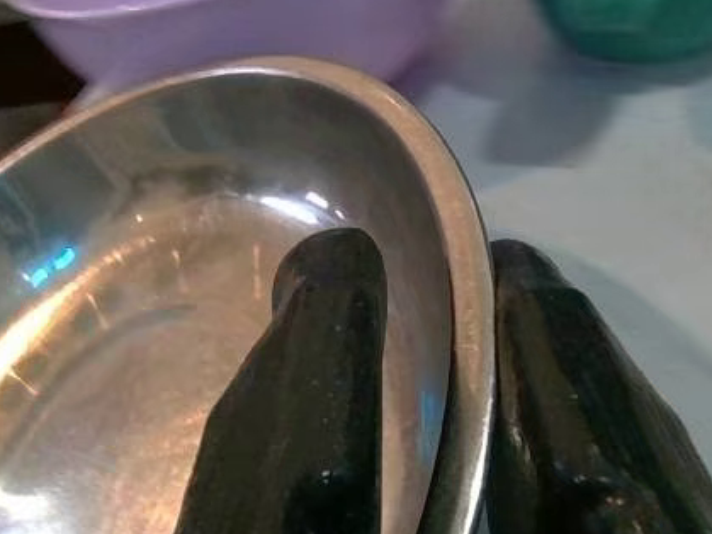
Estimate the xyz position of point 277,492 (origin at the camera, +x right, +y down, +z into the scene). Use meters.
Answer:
(-0.007, 0.019, 0.060)

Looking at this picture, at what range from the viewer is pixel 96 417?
0.156 m

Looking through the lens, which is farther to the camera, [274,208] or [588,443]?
[274,208]

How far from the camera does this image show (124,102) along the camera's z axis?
0.526ft

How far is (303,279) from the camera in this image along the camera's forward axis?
0.278 feet

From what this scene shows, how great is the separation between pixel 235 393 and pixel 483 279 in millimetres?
32

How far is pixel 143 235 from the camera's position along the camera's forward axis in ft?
0.580

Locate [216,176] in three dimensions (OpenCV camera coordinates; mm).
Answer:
(-34, -22, 168)

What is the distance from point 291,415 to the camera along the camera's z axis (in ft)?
0.212

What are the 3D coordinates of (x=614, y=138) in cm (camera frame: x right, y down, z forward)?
(6.3, -3.1, 16.5)

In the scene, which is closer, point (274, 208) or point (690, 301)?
point (690, 301)

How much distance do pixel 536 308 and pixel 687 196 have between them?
9.0cm

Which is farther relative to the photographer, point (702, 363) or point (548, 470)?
point (702, 363)

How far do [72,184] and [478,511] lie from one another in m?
0.141

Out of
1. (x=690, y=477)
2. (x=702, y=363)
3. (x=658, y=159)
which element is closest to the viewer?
(x=690, y=477)

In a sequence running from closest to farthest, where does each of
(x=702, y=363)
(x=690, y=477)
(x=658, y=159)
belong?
(x=690, y=477)
(x=702, y=363)
(x=658, y=159)

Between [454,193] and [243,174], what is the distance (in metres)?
0.081

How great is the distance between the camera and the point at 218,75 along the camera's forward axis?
14.9 cm

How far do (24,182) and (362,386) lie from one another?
0.138 m

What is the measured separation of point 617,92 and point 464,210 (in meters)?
0.106

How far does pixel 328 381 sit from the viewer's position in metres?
0.068

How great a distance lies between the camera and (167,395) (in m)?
0.152

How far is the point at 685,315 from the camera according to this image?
0.127 m
